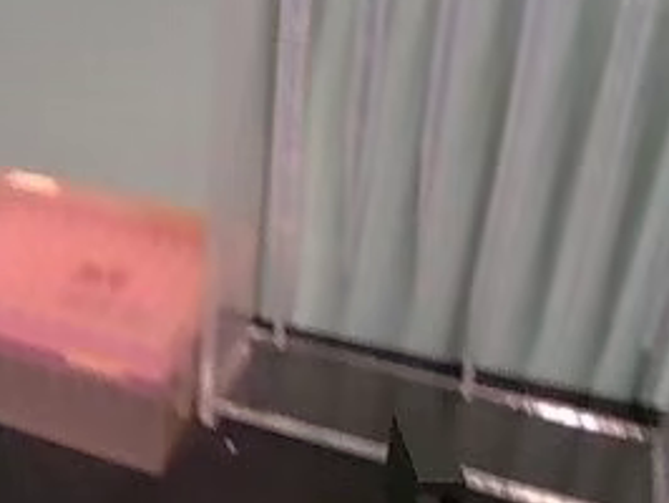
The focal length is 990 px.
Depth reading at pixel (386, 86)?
Pixel (386, 86) sits about 35.3 centimeters away.

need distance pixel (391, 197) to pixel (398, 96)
I'd say 4.1 centimeters.

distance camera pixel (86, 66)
About 37.9 centimeters.

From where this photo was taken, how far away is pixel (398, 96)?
It's 35.4 centimeters away.

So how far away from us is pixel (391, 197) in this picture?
I'd say 37.7 centimeters.

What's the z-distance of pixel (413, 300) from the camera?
Roughly 39.8 centimeters.

